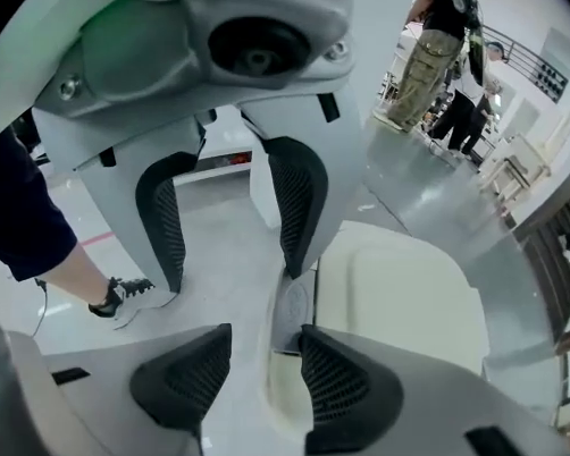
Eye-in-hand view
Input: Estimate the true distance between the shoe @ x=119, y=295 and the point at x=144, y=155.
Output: Roughly 485 mm.
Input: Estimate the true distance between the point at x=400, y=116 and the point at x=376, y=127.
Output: Roughly 496 mm.
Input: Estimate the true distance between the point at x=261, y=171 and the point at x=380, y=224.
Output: Roughly 388 mm.
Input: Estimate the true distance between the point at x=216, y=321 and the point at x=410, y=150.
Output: Roughly 1312 mm.
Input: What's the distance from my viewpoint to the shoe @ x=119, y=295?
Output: Roughly 313 mm.
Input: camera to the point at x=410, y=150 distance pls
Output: Roughly 899 mm.
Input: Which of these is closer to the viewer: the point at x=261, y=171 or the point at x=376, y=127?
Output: The point at x=261, y=171.
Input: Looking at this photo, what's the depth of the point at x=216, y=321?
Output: Roughly 429 mm.
